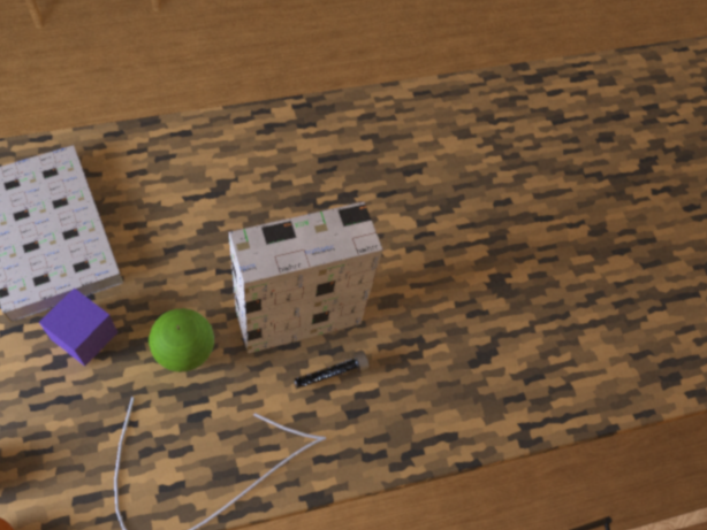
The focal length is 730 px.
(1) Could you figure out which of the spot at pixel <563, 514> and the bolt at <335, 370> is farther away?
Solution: the spot at pixel <563, 514>
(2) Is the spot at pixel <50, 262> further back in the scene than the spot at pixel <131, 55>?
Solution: no
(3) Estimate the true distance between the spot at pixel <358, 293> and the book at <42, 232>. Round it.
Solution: about 45 cm
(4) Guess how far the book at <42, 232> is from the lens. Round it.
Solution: about 100 cm
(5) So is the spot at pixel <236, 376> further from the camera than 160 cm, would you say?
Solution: no
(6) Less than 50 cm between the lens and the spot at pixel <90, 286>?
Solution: no
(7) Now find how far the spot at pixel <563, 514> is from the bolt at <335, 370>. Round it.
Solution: about 113 cm
